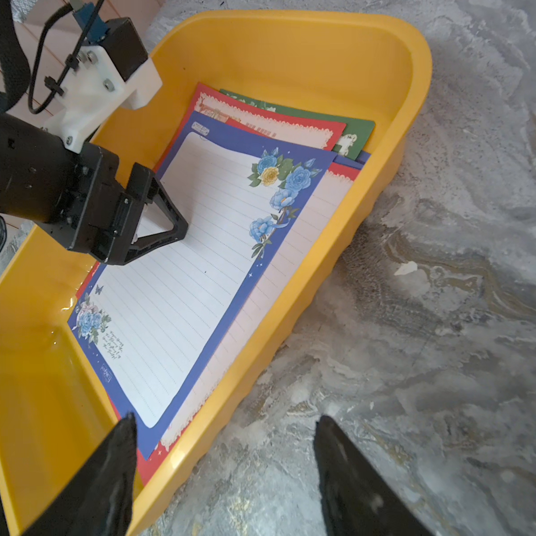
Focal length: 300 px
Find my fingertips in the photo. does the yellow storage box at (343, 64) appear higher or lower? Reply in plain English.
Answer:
The yellow storage box at (343, 64) is higher in the photo.
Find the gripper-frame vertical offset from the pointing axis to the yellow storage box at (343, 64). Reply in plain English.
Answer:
That's 4.3 inches up, gripper frame.
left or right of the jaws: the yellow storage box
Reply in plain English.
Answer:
Right for the yellow storage box.
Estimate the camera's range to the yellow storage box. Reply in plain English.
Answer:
7.9 inches or so.
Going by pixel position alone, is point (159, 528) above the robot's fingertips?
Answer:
No.
